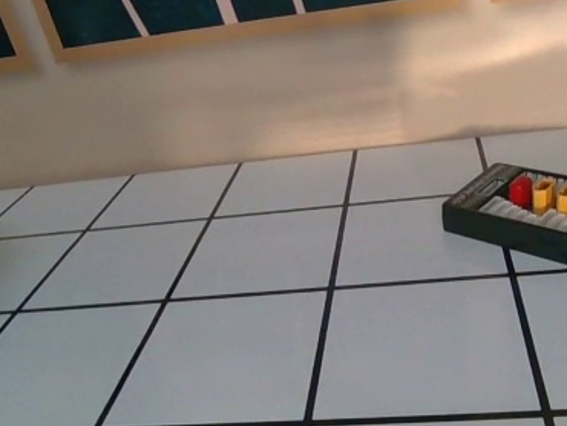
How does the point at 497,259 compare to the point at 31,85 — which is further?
the point at 31,85

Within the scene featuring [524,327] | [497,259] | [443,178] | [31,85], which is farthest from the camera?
[31,85]

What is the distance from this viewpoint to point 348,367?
0.279 meters

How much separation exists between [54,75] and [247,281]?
285mm

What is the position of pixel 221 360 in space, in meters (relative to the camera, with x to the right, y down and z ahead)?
(-0.031, 0.075, 0.304)

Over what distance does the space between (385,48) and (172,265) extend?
230 millimetres

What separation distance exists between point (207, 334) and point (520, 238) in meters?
0.181

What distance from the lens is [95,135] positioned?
55.5 cm

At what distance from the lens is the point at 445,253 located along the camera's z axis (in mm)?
347

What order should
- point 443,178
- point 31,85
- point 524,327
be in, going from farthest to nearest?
1. point 31,85
2. point 443,178
3. point 524,327

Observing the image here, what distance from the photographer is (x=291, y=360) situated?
0.958 ft

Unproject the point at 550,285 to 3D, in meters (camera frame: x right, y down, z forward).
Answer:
(0.139, 0.037, 0.300)

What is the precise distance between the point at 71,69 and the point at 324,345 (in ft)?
1.162

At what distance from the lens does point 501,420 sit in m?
0.231

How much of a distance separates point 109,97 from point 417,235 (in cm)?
30.1

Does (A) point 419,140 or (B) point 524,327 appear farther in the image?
(A) point 419,140

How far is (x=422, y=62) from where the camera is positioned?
469 mm

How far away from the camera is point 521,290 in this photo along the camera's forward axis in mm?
302

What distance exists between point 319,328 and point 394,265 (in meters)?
0.065

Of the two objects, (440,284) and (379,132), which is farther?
(379,132)

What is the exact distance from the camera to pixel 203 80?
1.679 ft

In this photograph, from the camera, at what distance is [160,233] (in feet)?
1.462

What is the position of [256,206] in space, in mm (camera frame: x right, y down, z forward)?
(-19, -4, 452)
